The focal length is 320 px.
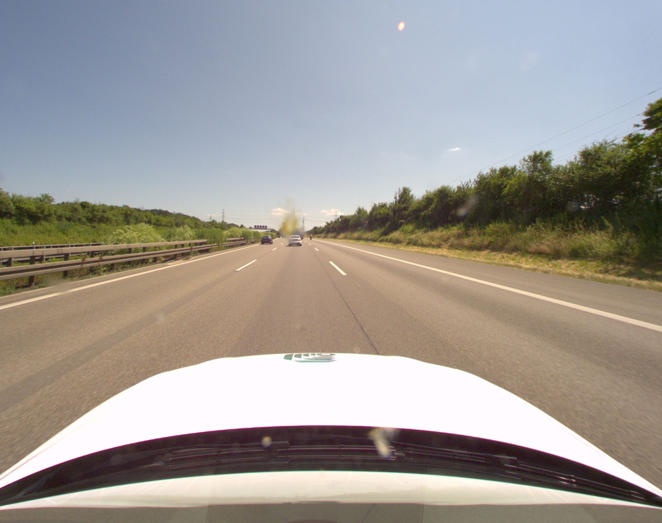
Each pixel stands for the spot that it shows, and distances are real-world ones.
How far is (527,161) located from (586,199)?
4.48m

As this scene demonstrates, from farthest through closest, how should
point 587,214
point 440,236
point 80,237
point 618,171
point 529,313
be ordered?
point 80,237, point 440,236, point 587,214, point 618,171, point 529,313

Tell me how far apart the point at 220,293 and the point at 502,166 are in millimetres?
27351

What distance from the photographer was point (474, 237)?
963 inches

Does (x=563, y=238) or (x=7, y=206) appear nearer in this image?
(x=563, y=238)

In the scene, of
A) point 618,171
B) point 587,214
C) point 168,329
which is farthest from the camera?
point 587,214

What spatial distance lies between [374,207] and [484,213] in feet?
130

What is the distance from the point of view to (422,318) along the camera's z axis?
233 inches

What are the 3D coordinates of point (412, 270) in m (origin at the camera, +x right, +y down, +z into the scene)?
(3.22, 0.32, 13.30)

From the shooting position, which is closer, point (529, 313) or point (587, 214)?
point (529, 313)

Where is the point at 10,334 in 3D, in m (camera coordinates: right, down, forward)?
(-5.15, 1.16, 4.78)

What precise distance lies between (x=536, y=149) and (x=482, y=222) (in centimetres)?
778

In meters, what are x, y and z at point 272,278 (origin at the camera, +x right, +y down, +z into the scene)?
(-2.09, 0.56, 11.05)

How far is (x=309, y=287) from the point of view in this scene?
29.7ft

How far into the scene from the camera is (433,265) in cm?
1568

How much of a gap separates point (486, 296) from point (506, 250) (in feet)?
48.2

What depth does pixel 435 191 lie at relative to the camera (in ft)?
130

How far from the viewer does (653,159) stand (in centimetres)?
1547

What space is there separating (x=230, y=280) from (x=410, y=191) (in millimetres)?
48331

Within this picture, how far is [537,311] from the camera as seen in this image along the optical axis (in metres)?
6.49

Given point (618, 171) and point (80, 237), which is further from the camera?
point (80, 237)

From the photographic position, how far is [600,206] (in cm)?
1846

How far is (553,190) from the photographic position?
2197 centimetres
